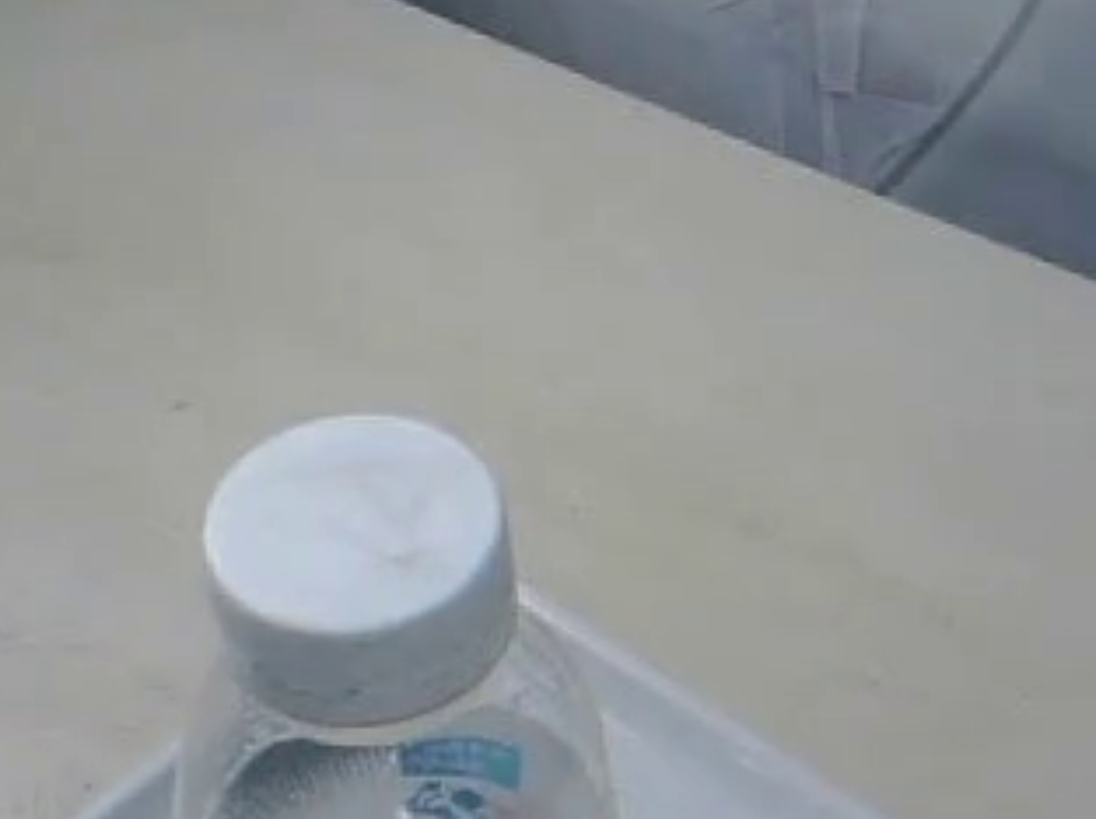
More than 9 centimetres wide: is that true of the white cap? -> Nope
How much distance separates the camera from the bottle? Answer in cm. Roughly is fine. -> The estimated depth of the bottle from the camera is 26 centimetres.
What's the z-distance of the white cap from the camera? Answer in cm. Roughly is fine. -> Seen from the camera, the white cap lies at a depth of 22 centimetres.
